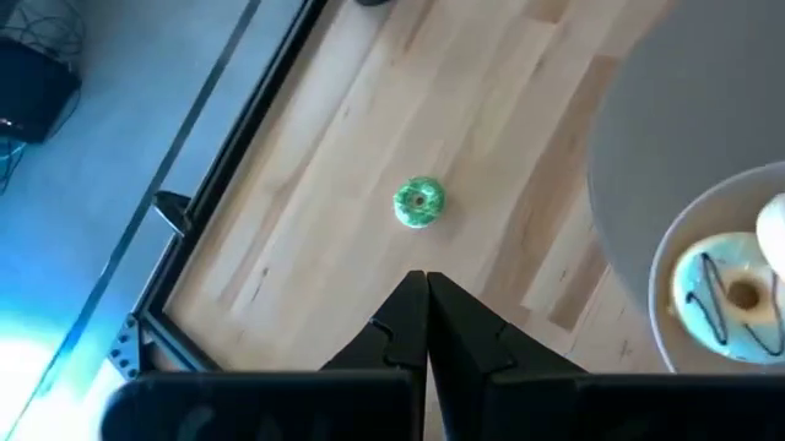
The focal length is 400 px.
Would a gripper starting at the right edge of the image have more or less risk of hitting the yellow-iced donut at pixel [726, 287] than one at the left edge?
More.
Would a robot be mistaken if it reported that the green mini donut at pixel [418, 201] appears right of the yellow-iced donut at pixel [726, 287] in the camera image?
Yes.
